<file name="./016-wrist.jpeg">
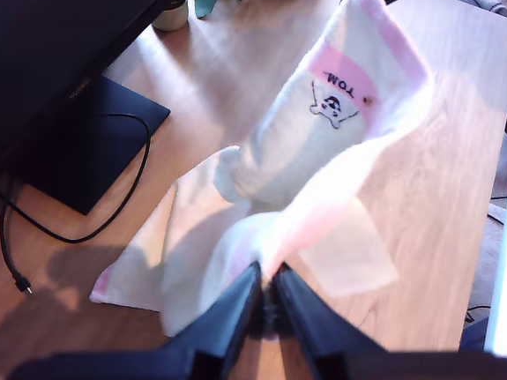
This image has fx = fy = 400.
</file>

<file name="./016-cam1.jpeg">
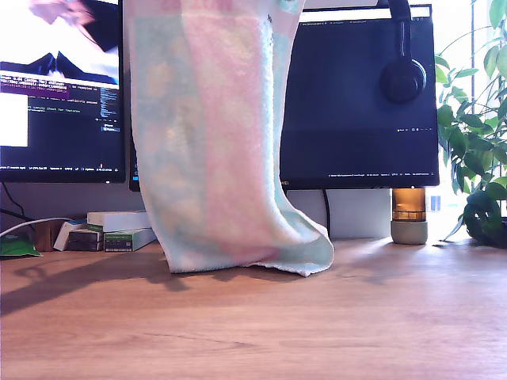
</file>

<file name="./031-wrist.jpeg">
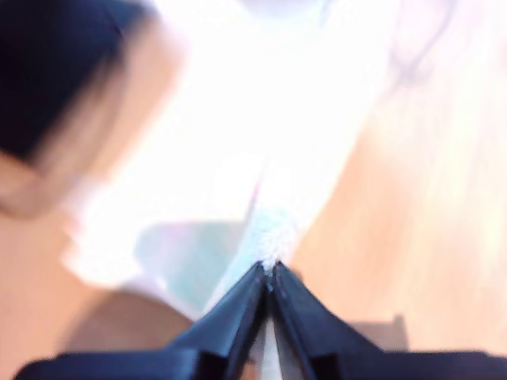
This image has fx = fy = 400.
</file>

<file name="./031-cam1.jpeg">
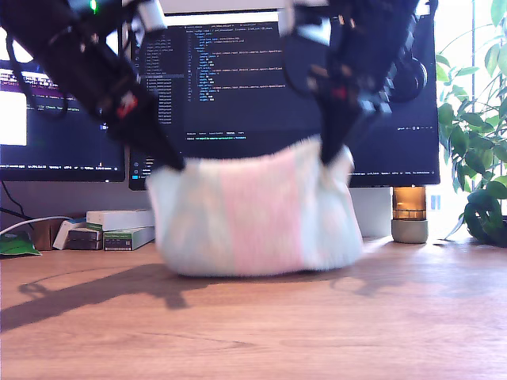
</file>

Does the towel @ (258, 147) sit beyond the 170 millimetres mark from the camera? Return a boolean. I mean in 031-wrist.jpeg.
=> True
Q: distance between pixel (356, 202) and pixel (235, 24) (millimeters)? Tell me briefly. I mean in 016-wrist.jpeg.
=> Close to 351 millimetres.
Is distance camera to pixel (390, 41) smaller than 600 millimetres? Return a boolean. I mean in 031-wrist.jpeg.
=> True
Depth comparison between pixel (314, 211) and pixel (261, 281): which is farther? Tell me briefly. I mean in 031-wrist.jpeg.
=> It would be pixel (314, 211).
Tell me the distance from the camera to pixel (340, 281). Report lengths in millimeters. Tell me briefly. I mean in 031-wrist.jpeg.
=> The camera is 238 millimetres from pixel (340, 281).
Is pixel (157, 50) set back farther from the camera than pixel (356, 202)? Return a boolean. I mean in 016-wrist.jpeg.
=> True
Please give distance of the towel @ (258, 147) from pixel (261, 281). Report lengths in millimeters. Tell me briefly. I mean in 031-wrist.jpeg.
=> Just about 171 millimetres.
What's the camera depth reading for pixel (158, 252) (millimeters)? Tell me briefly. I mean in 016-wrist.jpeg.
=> It's roughly 455 millimetres from the lens.
